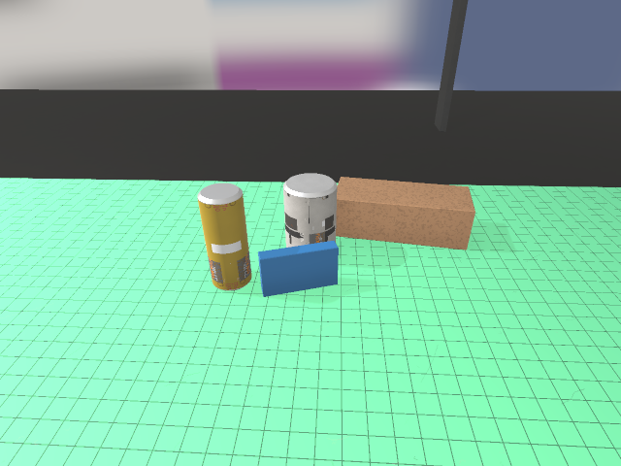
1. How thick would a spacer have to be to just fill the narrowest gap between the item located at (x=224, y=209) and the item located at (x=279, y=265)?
19 millimetres
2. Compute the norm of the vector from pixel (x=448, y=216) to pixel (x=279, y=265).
259 millimetres
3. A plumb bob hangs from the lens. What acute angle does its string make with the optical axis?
58°
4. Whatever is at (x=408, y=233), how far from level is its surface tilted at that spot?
90°
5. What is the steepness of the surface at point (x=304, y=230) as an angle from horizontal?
90°
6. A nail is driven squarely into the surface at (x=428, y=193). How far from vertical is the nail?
0°
